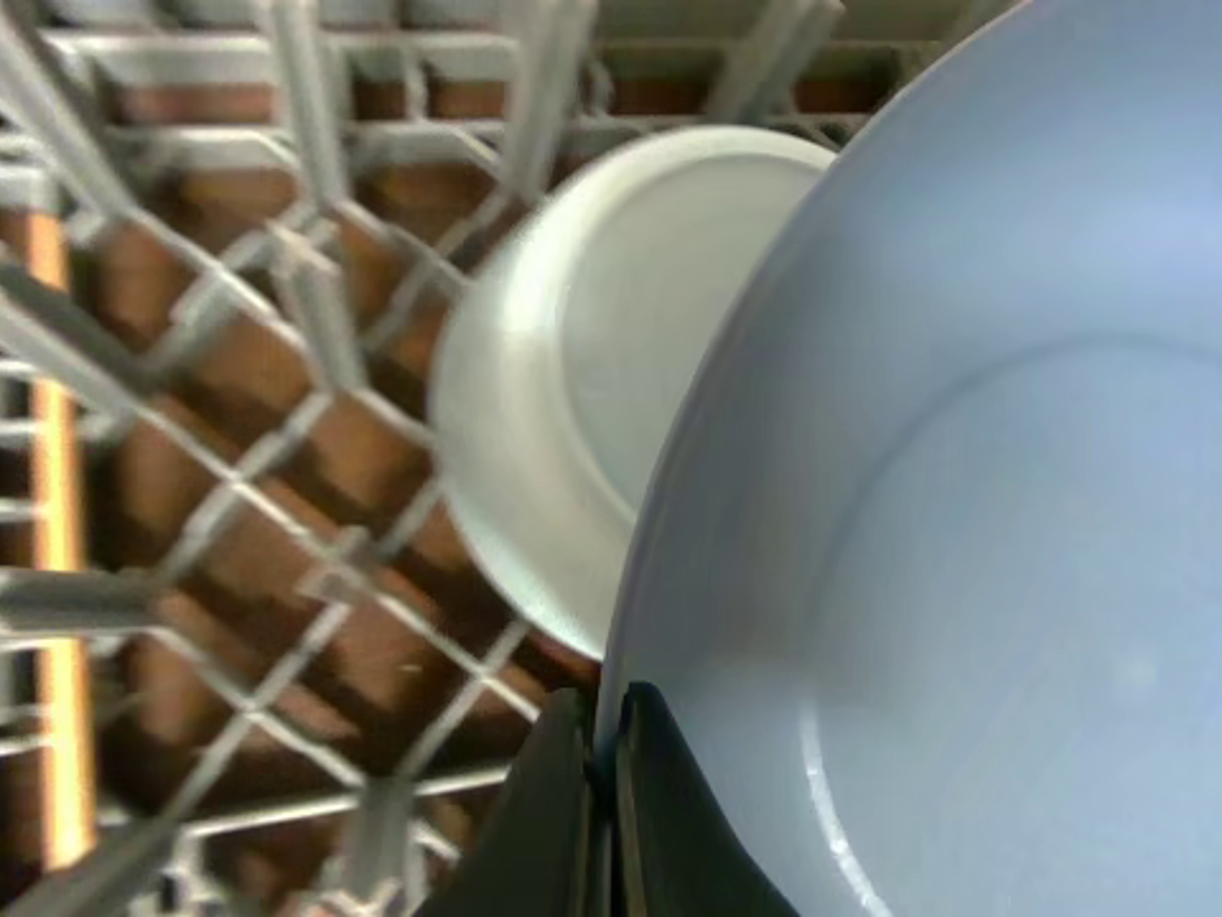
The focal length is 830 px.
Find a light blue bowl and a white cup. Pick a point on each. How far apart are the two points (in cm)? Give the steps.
Light blue bowl: pixel (1045, 513), depth ≈ 12.5 cm
White cup: pixel (563, 383), depth ≈ 14.2 cm
Gap across the image ≈ 7.6 cm
Depth gap = 14.2 − 12.5 = 1.7 cm
Straight-line distance = √(gap across the image² + depth gap²) = √(7.6² + 1.7²) = 7.8 cm
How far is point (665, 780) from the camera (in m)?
0.070
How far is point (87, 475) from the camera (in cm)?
20.6
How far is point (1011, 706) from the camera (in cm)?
12.5
